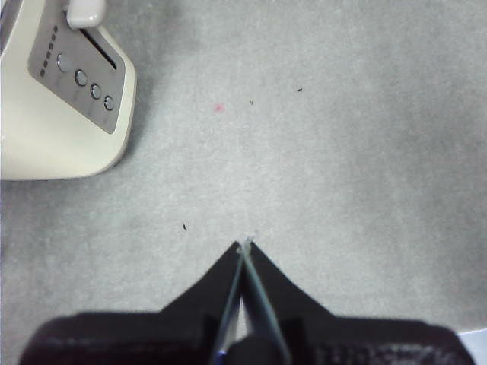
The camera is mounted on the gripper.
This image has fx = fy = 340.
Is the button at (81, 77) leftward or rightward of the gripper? Left for the button at (81, 77).
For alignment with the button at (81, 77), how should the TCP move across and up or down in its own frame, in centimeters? It's 13.9 centimeters left and 4.9 centimeters up in the gripper's frame.
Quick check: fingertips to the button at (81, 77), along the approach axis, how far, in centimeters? Approx. 18.2 centimeters.
